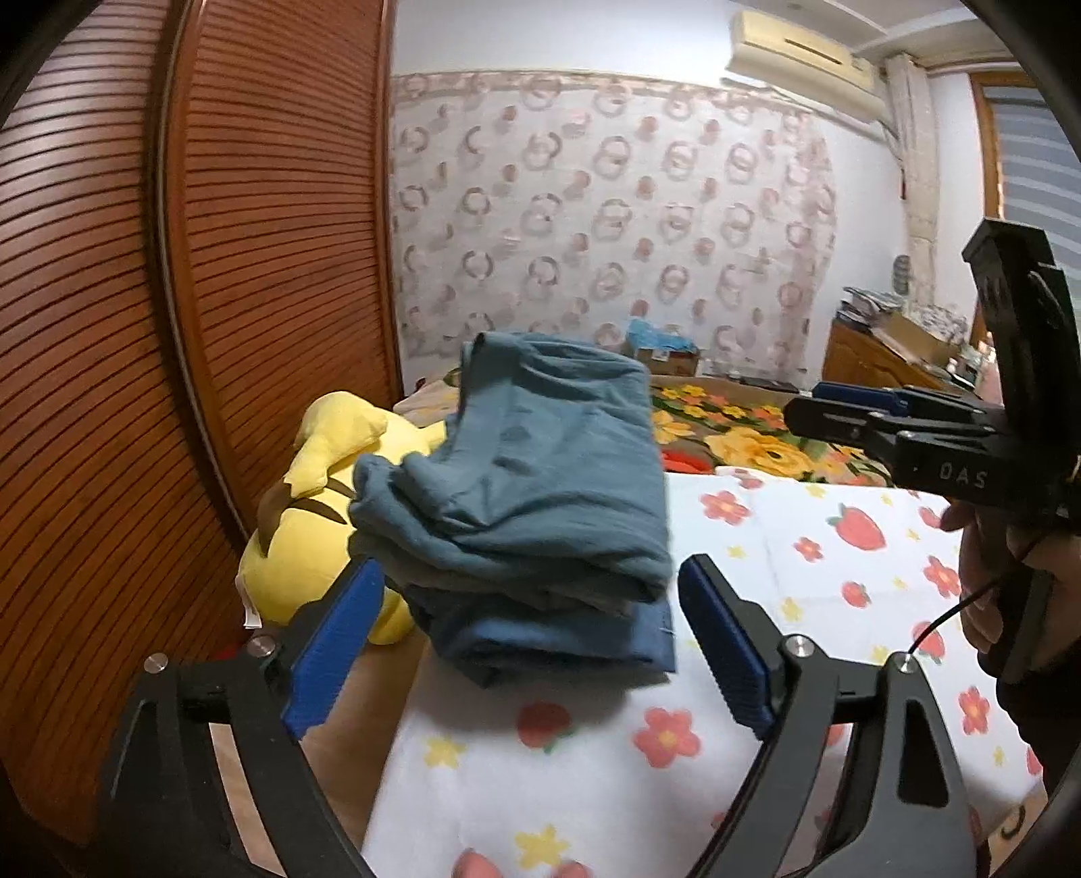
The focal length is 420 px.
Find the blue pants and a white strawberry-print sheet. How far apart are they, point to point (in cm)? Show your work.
Blue pants: at (541, 514), depth ≈ 18.2 cm
White strawberry-print sheet: at (811, 581), depth ≈ 30.4 cm
Difference across the image ≈ 26.5 cm
Depth difference = 30.4 - 18.2 = 12.2 cm
Straight-line distance = √(difference across the image² + depth difference²) = √(26.5² + 12.2²) = 29.2 cm
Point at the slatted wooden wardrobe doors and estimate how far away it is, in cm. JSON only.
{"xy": [203, 304], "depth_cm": 42.9}
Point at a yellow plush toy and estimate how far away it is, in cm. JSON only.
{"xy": [318, 514], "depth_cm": 44.4}
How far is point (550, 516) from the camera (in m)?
0.18
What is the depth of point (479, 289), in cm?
196.9
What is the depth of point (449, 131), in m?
1.53
